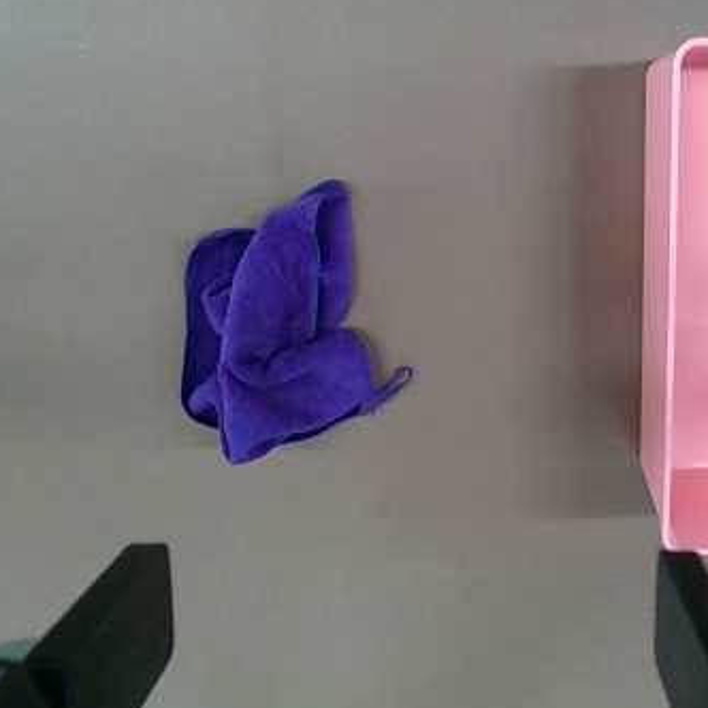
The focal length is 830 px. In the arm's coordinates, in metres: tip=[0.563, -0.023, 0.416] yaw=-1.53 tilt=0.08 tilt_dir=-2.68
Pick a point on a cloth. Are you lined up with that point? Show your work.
Cloth: pixel (274, 374)
Going straight down, the gripper lands at: (433, 235)
Offset right in the image ≈ -0.105 m
Offset up in the image ≈ -0.081 m
Image right, in the arm's axes = (cos(yaw), sin(yaw)) = (cos(-1.53), sin(-1.53)) = (0.041, -0.999)
Image up, in the arm's axes = (-sin(yaw), cos(yaw)) = (0.999, 0.041)
Move = offset right · image right + offset up · image up = -0.105 · (0.041, -0.999) + (-0.081) · (0.999, 0.041) = (-0.085, 0.102) m
Goal = tip + move = (0.563, -0.023) + (-0.085, 0.102) = (0.478, 0.079) m
Distance to move = √((-0.085)² + 0.102²) = 0.133 m
Lined up (within 0.02 m)? 0.133 ≥ 0.02, so no
